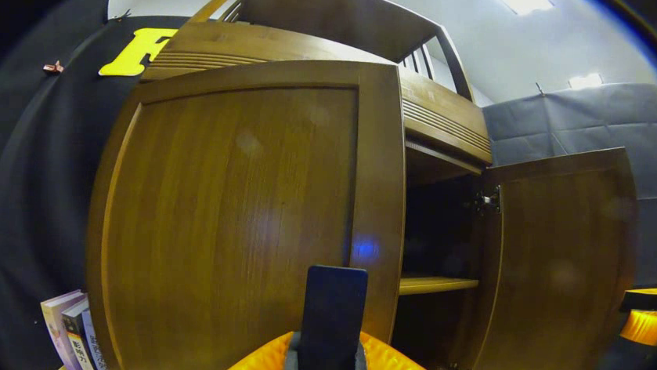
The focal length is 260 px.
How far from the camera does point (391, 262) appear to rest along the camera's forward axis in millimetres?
142

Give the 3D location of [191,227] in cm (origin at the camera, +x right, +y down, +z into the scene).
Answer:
(-9.5, 3.1, 15.3)

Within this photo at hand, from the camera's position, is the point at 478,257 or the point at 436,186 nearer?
the point at 478,257

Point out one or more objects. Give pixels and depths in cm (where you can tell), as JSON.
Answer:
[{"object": "books", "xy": [76, 345]}, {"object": "shoe cabinet", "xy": [243, 223], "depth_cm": 15.2}]

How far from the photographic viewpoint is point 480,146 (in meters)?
0.39

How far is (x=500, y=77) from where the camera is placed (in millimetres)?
1972

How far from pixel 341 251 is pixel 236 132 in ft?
0.40

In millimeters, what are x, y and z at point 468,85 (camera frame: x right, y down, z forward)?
(325, -275, 481)

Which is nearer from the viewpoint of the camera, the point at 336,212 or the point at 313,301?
the point at 313,301

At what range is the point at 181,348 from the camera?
124mm

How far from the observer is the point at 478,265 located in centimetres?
36.3

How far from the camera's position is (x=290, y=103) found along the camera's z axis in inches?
7.08

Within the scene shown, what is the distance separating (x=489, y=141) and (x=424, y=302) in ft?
1.32

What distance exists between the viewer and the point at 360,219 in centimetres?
14.9

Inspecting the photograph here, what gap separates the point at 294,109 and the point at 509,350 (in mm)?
474

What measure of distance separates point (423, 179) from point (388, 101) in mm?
345

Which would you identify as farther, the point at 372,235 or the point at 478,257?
the point at 478,257

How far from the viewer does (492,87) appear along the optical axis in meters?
2.17
